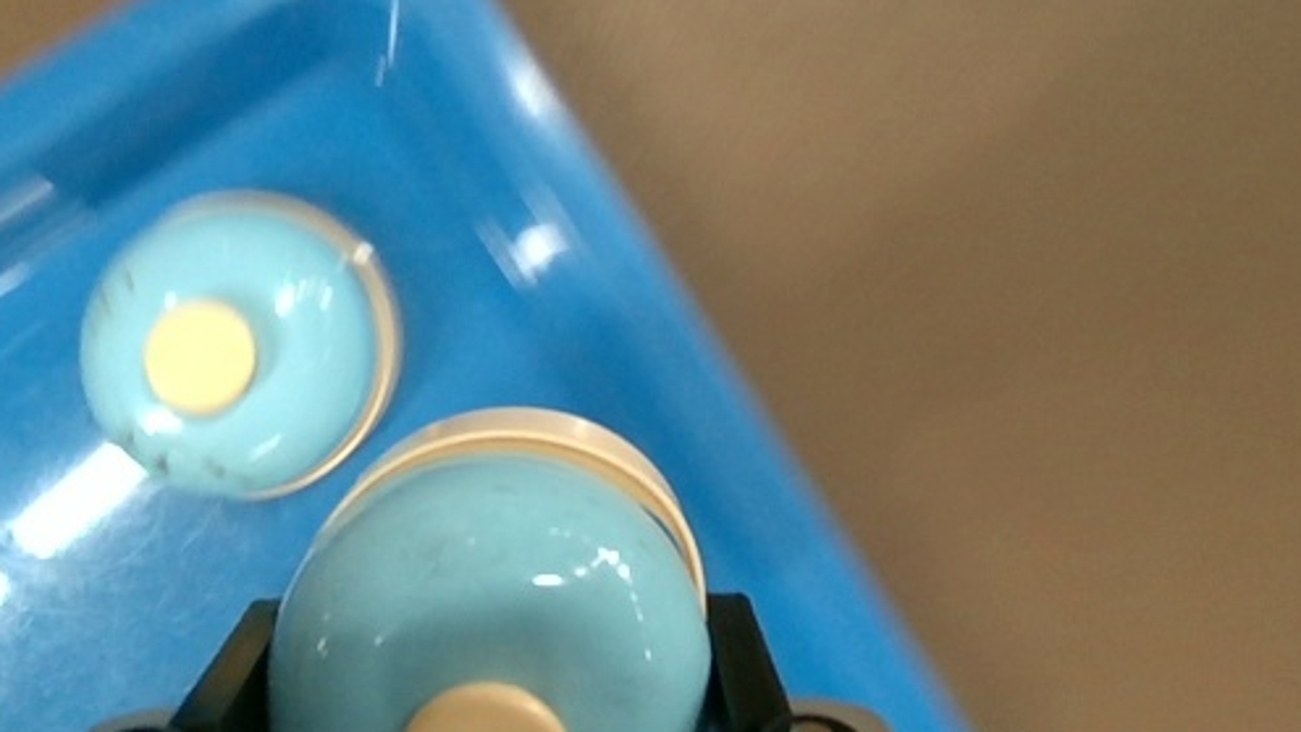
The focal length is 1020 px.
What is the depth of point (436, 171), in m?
0.229
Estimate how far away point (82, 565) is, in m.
0.227
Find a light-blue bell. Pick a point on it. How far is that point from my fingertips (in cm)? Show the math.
Where the fingertips would meet: pixel (498, 638), depth ≈ 16.4 cm
Light-blue bell: pixel (486, 672), depth ≈ 11.7 cm
Forward = object depth - fingertip depth = 11.7 - 16.4 = -4.7 cm
Right of the fingertips ≈ 0.2 cm
Down from the fingertips ≈ -1.3 cm
Distance = √(forward² + right² + down²) = √((-4.7)² + 0.2² + (-1.3)²) = 4.9 cm
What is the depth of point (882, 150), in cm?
23.5
